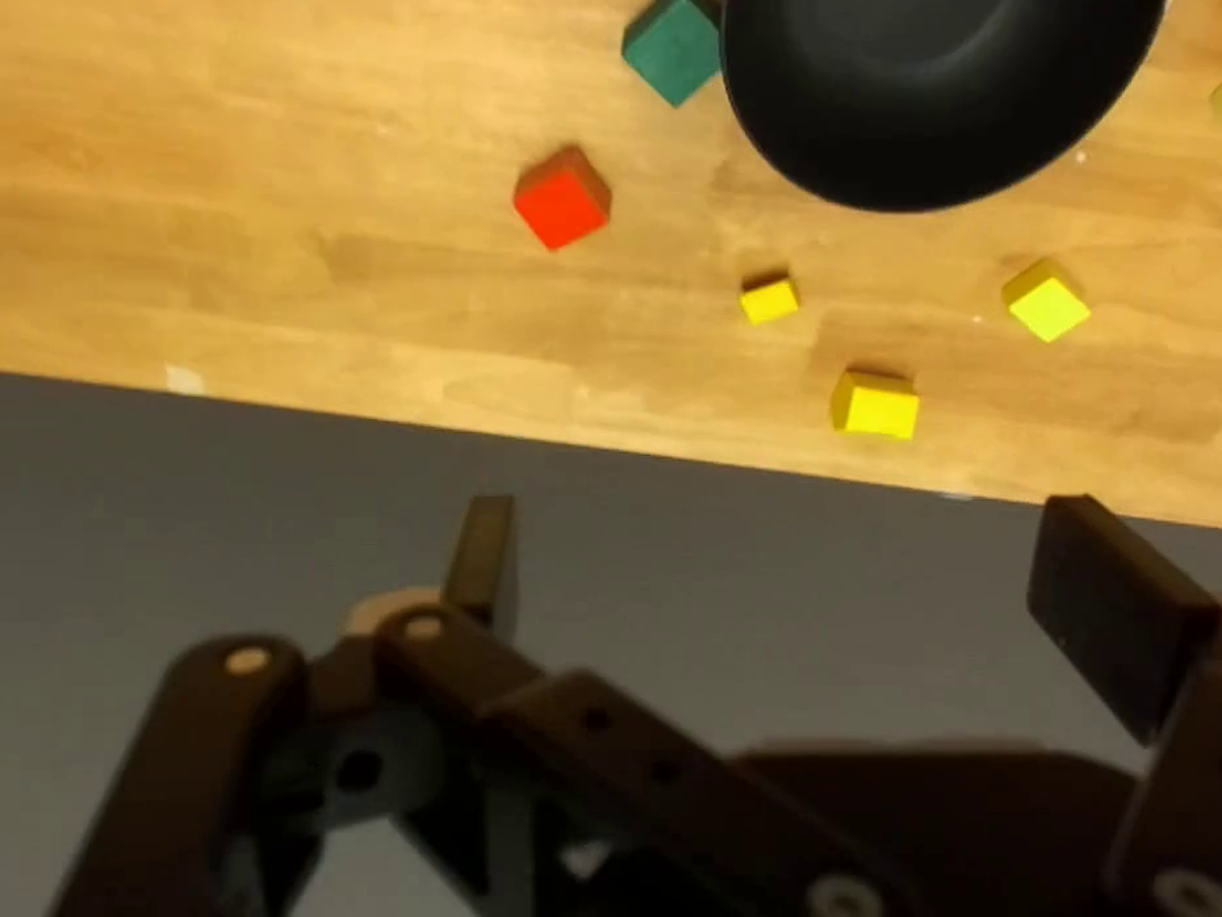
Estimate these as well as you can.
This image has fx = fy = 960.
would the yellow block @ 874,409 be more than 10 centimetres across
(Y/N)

N

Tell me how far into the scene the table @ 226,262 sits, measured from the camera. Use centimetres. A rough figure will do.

57 centimetres

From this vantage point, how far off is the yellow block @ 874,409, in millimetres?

581 millimetres

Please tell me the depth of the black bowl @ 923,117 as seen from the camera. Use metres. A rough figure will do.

0.46 metres

